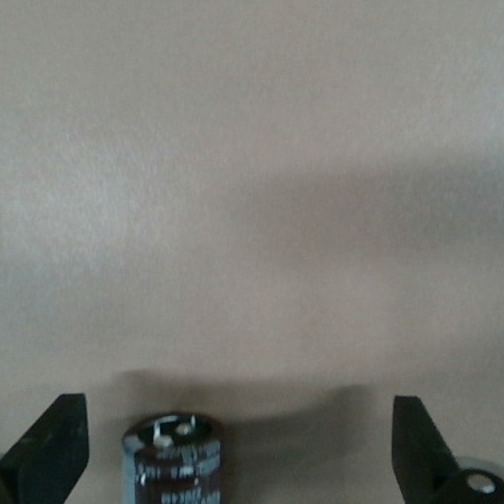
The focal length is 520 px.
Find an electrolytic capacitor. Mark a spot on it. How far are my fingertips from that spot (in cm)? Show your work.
Where the fingertips would meet: at (239, 423), depth ~ 16.4 cm
Electrolytic capacitor: at (174, 476), depth ~ 13.6 cm
Ahead = object depth - fingertip depth = 13.6 - 16.4 = -2.8 cm
Right of the fingertips ~ -1.6 cm
Down from the fingertips ~ 0.4 cm
Total distance = sqrt(ahead**2 + right**2 + down**2) = sqrt((-2.8)**2 + (-1.6)**2 + 0.4**2) = 3.2 cm
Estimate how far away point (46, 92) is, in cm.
16.3
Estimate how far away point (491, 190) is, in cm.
15.7
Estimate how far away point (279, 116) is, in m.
0.159
